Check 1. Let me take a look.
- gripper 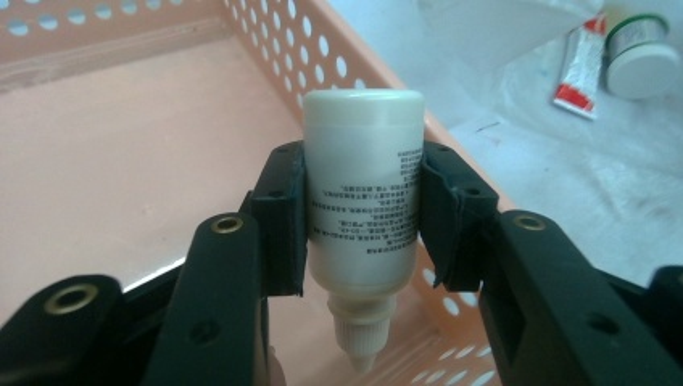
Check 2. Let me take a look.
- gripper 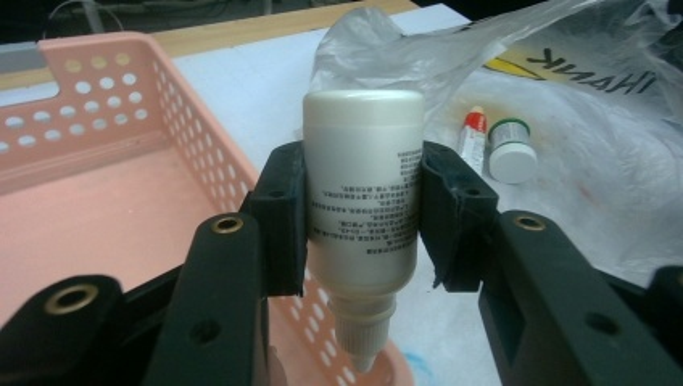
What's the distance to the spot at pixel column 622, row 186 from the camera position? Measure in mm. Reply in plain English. It's 358 mm away.
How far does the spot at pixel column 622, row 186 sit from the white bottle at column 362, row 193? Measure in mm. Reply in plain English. Around 388 mm, point to point.
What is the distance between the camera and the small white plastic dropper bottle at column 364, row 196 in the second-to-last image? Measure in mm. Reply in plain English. The small white plastic dropper bottle at column 364, row 196 in the second-to-last image sits about 91 mm away.
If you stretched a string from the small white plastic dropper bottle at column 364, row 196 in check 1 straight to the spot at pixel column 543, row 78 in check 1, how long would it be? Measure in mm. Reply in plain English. That's roughly 253 mm.
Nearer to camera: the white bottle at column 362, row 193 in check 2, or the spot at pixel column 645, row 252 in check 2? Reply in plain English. The white bottle at column 362, row 193 in check 2 is nearer the lens.
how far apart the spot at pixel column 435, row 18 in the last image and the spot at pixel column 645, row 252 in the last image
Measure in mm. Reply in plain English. That's roughly 446 mm.
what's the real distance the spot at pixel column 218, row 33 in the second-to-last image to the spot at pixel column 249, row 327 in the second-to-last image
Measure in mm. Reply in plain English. I'd say 250 mm.
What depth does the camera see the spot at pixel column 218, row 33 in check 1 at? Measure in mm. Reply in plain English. I'd estimate 248 mm.
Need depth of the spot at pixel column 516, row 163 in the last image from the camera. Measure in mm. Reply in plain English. Around 318 mm.
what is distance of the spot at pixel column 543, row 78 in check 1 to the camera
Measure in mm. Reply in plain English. Estimated at 272 mm.
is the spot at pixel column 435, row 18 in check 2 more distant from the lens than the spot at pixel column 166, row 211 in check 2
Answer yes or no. yes
